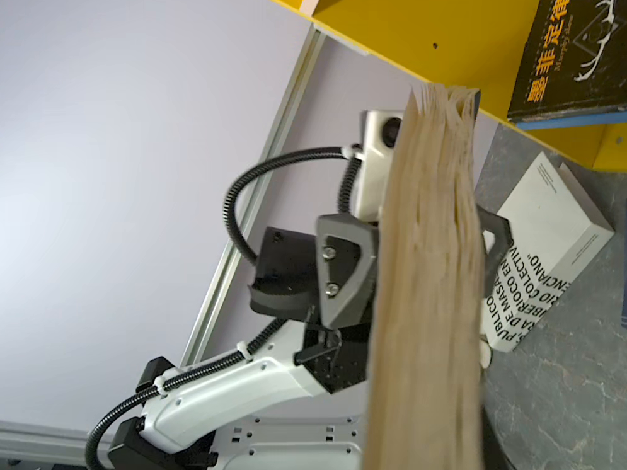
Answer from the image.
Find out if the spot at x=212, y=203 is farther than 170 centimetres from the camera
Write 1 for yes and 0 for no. 0
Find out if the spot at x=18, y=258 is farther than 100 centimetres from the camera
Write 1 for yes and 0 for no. 0
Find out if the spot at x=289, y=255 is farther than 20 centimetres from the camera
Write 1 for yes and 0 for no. 1
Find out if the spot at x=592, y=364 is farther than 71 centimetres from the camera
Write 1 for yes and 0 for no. 0
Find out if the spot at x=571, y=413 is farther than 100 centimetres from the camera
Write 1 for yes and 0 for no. 0
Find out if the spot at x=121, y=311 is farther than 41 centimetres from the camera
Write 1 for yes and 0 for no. 1
